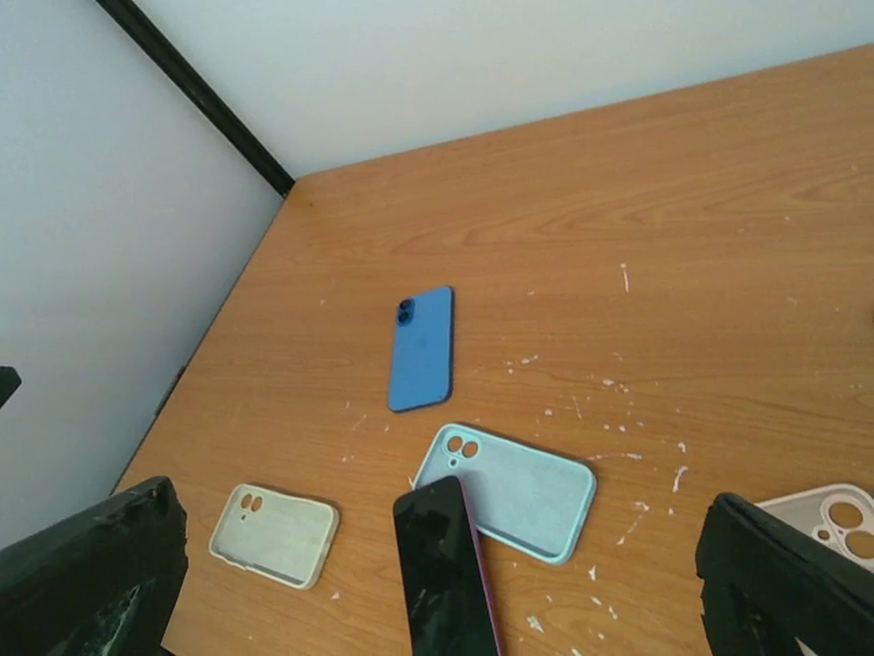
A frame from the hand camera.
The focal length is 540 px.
Input: For reaching the case at x=529, y=495, does the blue phone go up or down in the picture?
[A] up
[B] down
Output: B
Input: Which direction, right or left, takes the gripper closer to the case at x=529, y=495?
[A] right
[B] left
Output: A
Input: gripper needs to avoid the blue phone — move left or right?
[A] right
[B] left
Output: A
